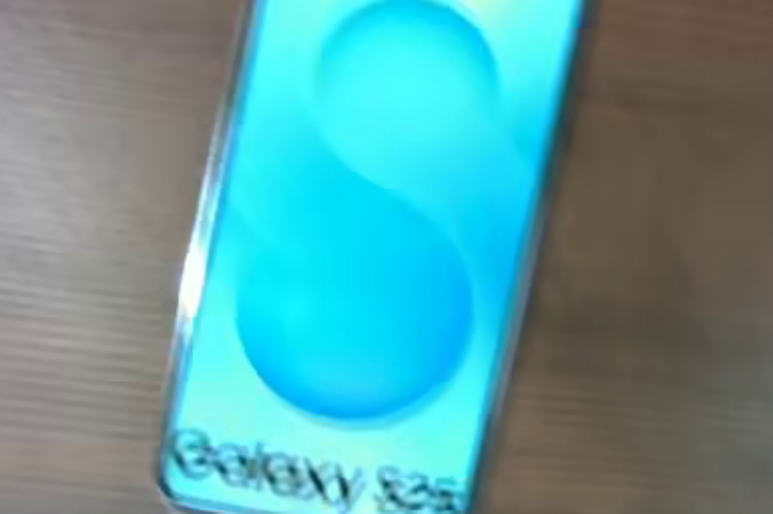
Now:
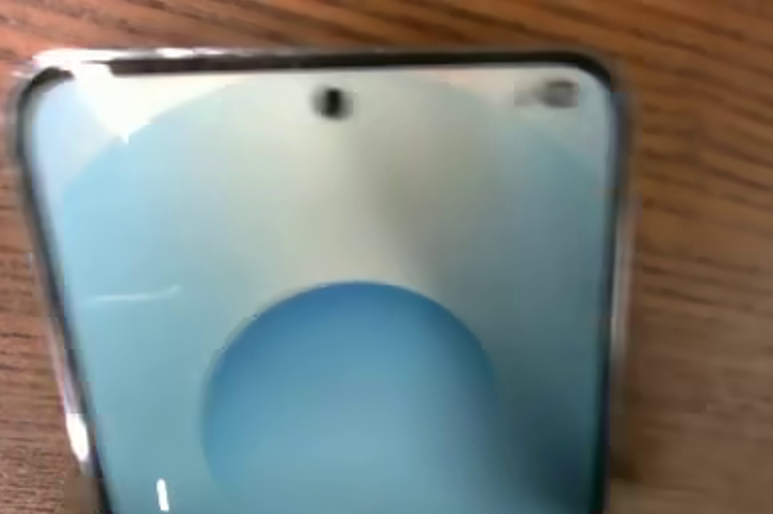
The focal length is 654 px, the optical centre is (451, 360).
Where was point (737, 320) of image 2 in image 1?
out of view
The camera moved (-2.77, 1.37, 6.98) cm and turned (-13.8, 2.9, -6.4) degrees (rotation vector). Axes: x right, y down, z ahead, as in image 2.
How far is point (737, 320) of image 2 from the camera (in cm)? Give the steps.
In image 1: out of view, so can't triangulate
Depth by eye ≈ 10.1 cm
